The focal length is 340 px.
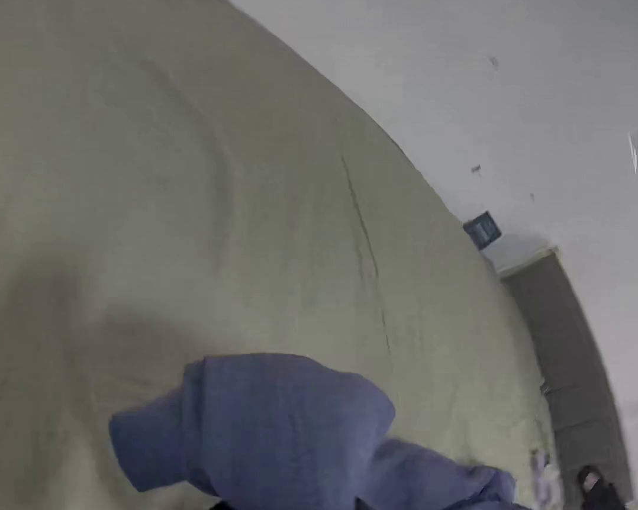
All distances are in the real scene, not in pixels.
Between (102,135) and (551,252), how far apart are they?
1.729 m

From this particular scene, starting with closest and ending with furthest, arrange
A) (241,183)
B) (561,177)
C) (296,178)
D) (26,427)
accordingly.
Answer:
(26,427) < (241,183) < (296,178) < (561,177)

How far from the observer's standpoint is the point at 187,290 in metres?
0.227

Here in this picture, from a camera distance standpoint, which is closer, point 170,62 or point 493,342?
point 170,62

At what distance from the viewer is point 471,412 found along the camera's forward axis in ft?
1.639

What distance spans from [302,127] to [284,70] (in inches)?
9.94

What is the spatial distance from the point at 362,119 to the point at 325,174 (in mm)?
555

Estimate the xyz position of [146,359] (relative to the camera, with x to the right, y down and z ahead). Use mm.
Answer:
(-104, 59, 177)

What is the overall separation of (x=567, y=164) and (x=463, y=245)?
0.661m

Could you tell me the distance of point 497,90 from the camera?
3.297 ft

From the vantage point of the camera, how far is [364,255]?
0.457 meters

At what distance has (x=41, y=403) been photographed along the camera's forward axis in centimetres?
12.0

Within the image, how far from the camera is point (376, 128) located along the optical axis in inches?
41.44

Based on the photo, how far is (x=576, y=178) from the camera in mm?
1179

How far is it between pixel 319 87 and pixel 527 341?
1.149 meters

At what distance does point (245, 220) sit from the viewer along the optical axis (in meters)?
0.312

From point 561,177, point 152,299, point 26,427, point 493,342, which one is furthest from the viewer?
point 561,177

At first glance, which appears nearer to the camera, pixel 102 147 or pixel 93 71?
pixel 102 147

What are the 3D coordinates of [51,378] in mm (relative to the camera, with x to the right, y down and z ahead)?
(-141, 57, 131)

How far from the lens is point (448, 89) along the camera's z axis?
40.57 inches

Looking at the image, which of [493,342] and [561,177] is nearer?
[493,342]

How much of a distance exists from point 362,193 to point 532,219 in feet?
3.912

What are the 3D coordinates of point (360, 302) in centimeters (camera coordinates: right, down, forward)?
(4.8, 5.4, 38.9)
